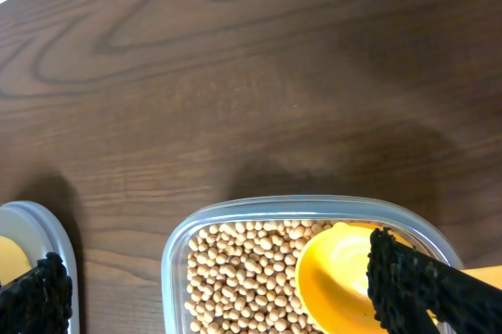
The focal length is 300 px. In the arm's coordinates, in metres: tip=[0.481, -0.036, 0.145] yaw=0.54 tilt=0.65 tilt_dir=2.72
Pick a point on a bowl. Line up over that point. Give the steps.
Bowl: pixel (360, 211)
Spot straight below the gripper: (273, 235)
Error right in the image ≈ 0.049 m
Error up in the image ≈ 0.017 m
Image right, in the arm's axes = (cos(yaw), sin(yaw)) = (cos(0.54), sin(0.54)) = (0.858, 0.514)
Image up, in the arm's axes = (-sin(yaw), cos(yaw)) = (-0.514, 0.858)
Move = error right * image right + error up * image up = 0.049 * (0.858, 0.514) + 0.017 * (-0.514, 0.858) = (0.033, 0.040) m
Target = tip + move = (0.481, -0.036) + (0.033, 0.040) = (0.514, 0.004) m
Length of the move = sqrt(0.033^2 + 0.040^2) = 0.052 m
Lined up before the move (within 0.02 m)? 0.052 >= 0.02, so no
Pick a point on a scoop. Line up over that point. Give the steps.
Scoop: pixel (331, 277)
Spot straight below the gripper: (273, 235)
Error right in the image ≈ 0.034 m
Error up in the image ≈ -0.023 m
Image right, in the arm's axes = (cos(yaw), sin(yaw)) = (cos(0.54), sin(0.54)) = (0.858, 0.514)
Image up, in the arm's axes = (-sin(yaw), cos(yaw)) = (-0.514, 0.858)
Move = error right * image right + error up * image up = 0.034 * (0.858, 0.514) + (-0.023) * (-0.514, 0.858) = (0.041, -0.002) m
Target = tip + move = (0.481, -0.036) + (0.041, -0.002) = (0.522, -0.038) m
Length of the move = sqrt(0.041^2 + (-0.002)^2) = 0.041 m
Lined up before the move (within 0.02 m)? 0.041 >= 0.02, so no
